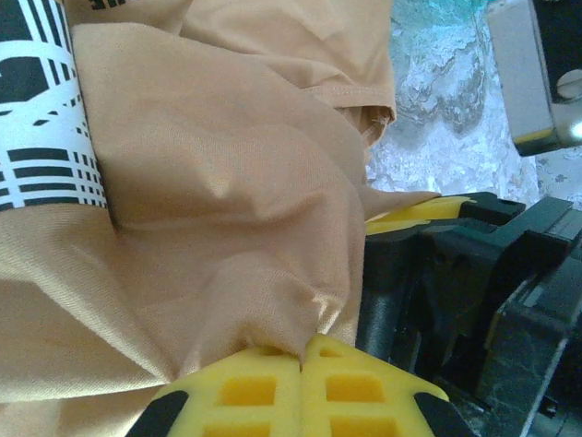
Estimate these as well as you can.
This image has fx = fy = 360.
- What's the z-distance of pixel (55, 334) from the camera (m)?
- 0.102 m
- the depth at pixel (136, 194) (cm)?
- 10.1 cm
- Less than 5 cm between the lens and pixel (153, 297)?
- no
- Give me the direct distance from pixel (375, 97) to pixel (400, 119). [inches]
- 2.3 in
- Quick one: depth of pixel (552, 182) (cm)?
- 52.5 cm
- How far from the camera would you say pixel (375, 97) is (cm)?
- 22.9 cm
